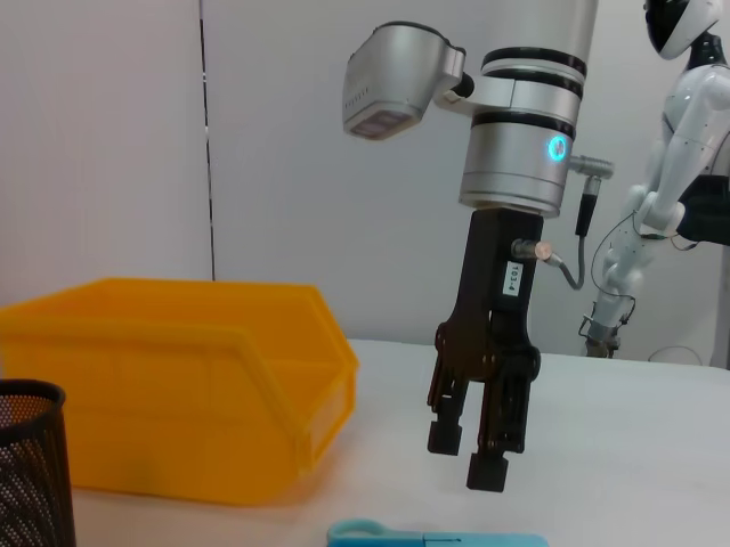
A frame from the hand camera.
Does the surface at (421, 403) or the surface at (343, 42) sit farther from the camera?
the surface at (343, 42)

which one closer to camera, the surface at (638, 92) or the surface at (681, 430)?
the surface at (681, 430)

Identify the one closer to the camera: the surface at (189, 274) or the surface at (102, 394).
the surface at (102, 394)

What is the distance between the camera and the surface at (19, 331)? (Unit: cm) A rough figure will do.
roughly 44 cm

What is the true 3D distance from the surface at (421, 403) to the surface at (638, 92)? (Unit: cm) A rough figure will do.
roughly 168 cm

The surface at (189, 274) from the surface at (343, 42), distance? (Unit: cm) A rough figure will do.
roughly 33 cm

What's the as-the-crow-flies distance from the surface at (681, 430) to the surface at (102, 394)? (Unit: cm) A rough figure will do.
roughly 44 cm

